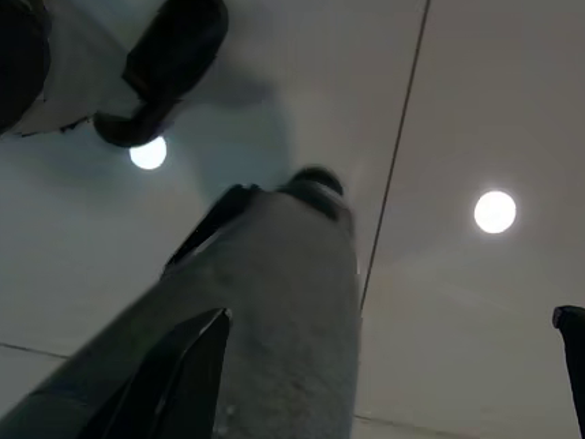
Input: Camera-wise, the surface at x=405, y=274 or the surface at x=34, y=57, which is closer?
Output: the surface at x=34, y=57
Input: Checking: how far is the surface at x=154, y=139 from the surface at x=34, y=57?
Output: 35 cm
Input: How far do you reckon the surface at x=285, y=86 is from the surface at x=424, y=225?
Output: 22 cm
